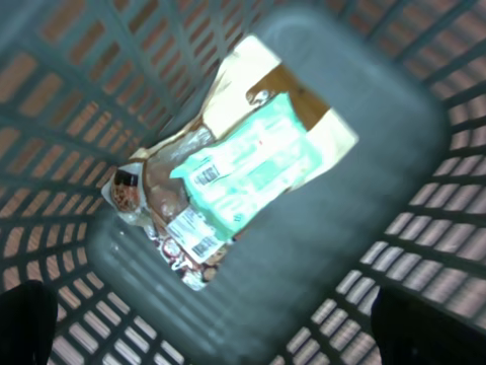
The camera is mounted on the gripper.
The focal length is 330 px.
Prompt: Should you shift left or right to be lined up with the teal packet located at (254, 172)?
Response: right

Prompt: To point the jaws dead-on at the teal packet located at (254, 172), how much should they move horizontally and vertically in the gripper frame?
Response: right 3.9 cm; down 4.7 cm

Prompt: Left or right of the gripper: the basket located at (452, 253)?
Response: right

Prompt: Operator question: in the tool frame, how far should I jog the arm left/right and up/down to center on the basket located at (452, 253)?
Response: right 17.1 cm; down 7.3 cm

